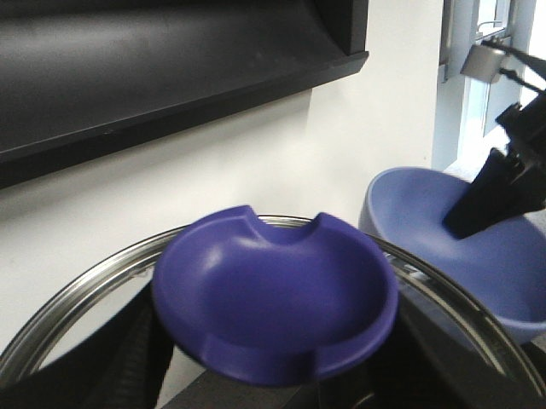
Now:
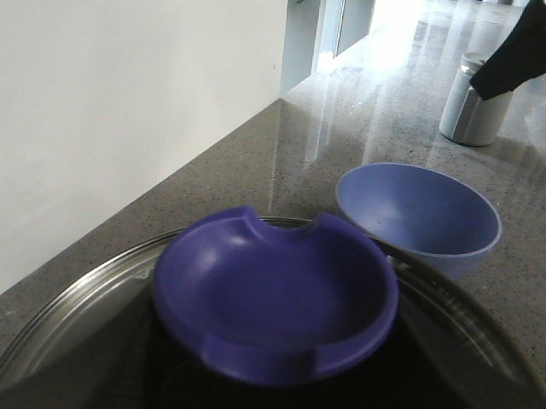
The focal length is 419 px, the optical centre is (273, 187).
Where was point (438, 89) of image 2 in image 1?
out of view
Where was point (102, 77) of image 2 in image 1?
[309, 194]
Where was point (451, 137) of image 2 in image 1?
out of view
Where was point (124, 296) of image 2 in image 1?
on the gripper
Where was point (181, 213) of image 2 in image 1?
hidden
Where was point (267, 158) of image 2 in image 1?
hidden
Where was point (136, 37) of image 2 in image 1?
[328, 165]
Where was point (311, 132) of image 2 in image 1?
hidden
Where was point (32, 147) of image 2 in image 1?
hidden
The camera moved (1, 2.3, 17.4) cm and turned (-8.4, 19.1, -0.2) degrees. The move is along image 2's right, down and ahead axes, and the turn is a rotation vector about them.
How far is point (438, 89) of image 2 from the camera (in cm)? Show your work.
Match in image 1: out of view, so can't triangulate
Estimated depth ≈ 88.0 cm
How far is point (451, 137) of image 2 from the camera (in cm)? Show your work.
Match in image 1: out of view, so can't triangulate
Estimated depth ≈ 66.9 cm
